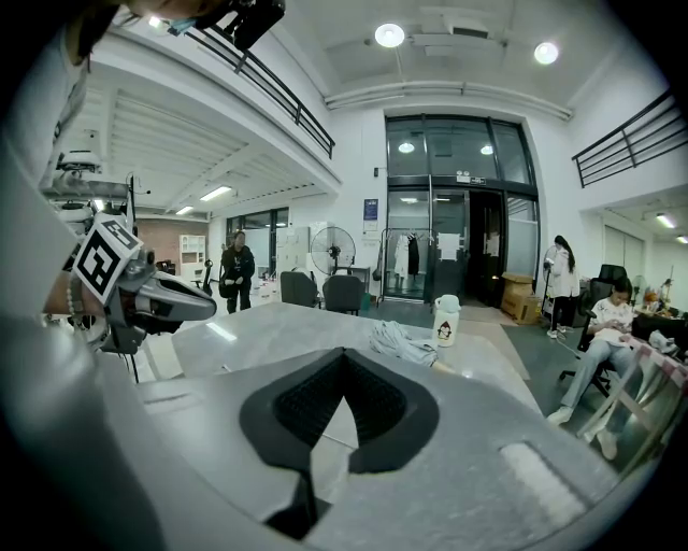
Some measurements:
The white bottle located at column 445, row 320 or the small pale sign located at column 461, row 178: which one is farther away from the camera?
The small pale sign lies farther out.
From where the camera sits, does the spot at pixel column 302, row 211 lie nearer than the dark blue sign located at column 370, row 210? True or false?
false
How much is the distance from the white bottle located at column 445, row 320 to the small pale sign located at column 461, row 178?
Estimated: 3.53 m.
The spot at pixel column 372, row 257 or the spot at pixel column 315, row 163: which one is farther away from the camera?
The spot at pixel column 372, row 257, I'd say.
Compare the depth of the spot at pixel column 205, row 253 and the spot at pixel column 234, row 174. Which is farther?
The spot at pixel column 205, row 253 is further.
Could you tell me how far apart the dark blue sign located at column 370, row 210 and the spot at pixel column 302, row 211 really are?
roughly 1.63 m
